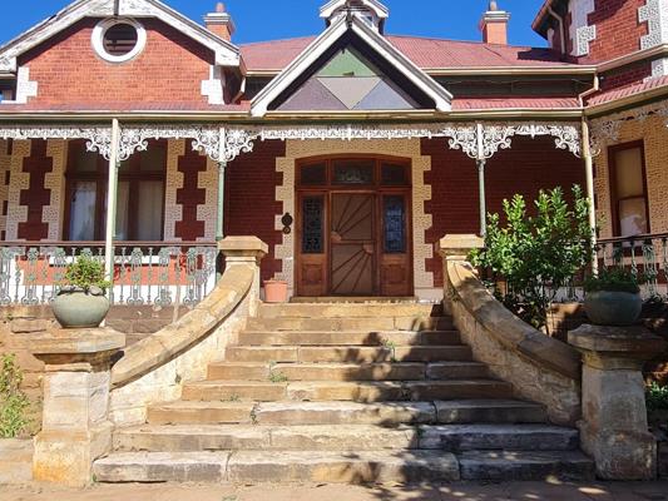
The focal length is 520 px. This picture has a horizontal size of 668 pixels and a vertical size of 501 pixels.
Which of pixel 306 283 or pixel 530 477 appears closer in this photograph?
pixel 530 477

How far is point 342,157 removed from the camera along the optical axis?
1034 cm

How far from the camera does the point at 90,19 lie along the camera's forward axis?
10145mm

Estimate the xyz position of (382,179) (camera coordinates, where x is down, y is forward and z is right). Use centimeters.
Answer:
(-142, 1030, 98)

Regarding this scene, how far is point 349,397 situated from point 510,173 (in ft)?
21.5

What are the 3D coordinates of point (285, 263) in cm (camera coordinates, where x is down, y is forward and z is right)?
(25, 987, -93)

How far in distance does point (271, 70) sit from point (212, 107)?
2.38 meters

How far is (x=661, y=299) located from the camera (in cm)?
632

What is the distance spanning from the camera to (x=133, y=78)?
32.9 feet

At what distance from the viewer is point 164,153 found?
32.7ft

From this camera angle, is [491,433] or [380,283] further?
[380,283]

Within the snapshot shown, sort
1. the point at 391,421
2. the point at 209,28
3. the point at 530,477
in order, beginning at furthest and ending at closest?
the point at 209,28, the point at 391,421, the point at 530,477

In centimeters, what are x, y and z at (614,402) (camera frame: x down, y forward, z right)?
(121, 404, 223)

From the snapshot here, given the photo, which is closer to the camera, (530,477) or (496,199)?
(530,477)

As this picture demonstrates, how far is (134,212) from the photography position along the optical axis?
32.2 ft

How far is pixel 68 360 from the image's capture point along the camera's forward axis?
4.18m

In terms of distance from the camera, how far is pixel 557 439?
4305mm

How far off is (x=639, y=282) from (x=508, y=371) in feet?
5.05

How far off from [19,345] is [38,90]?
548 cm

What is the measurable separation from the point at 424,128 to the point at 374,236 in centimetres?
253

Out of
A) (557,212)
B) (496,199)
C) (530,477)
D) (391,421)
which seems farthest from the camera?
(496,199)

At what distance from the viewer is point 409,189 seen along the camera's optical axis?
1016 centimetres

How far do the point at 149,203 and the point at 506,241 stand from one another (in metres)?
6.62
